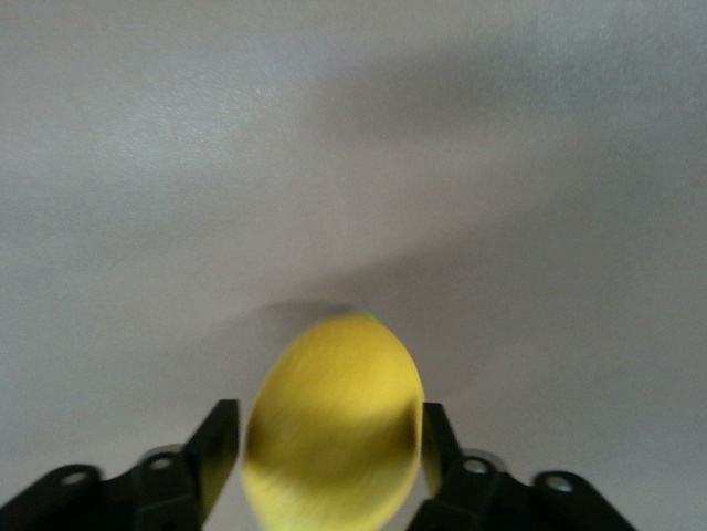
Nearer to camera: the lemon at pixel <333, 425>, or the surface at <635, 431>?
the lemon at pixel <333, 425>
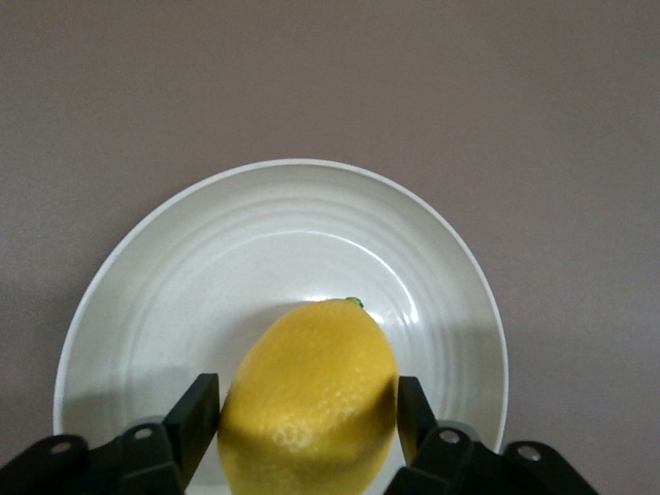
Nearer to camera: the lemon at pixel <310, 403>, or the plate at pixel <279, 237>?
the lemon
